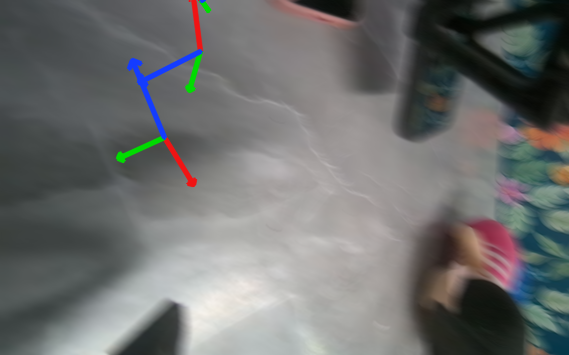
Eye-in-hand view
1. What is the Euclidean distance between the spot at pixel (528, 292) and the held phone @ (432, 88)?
Approx. 66.6 centimetres
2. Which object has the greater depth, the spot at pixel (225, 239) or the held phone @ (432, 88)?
The held phone @ (432, 88)
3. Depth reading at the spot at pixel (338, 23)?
Approx. 16.6 centimetres
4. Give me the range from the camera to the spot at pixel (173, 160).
Approx. 12.2 centimetres
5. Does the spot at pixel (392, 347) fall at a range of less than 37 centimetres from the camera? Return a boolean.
True
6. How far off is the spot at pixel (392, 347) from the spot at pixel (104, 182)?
Approx. 28.7 centimetres
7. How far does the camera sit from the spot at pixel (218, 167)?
Approx. 13.5 centimetres
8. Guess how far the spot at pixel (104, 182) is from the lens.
Approx. 10.8 centimetres
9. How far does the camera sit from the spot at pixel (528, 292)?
Approx. 56.6 centimetres
